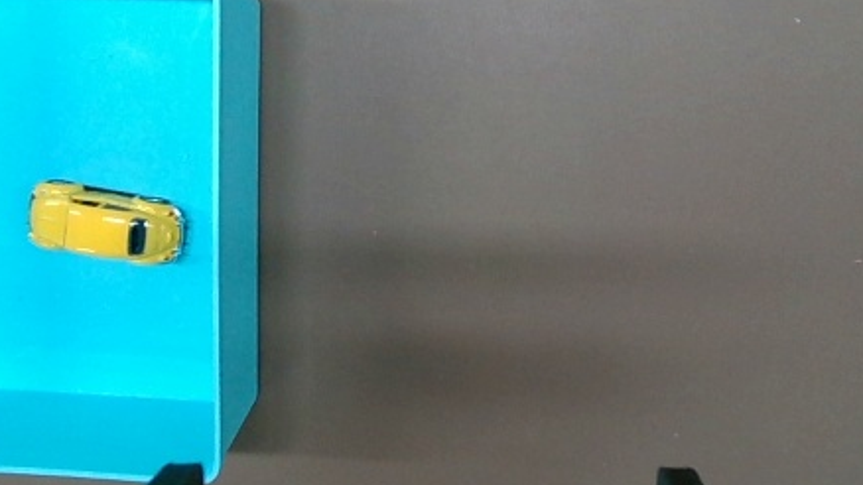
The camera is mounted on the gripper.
[request] Which half of the photo could you skip when looking for the yellow car, right or left?
[reply] right
[request] Which direction, right or left, would you tug the yellow car to get it nearer the middle of the image?
[reply] right
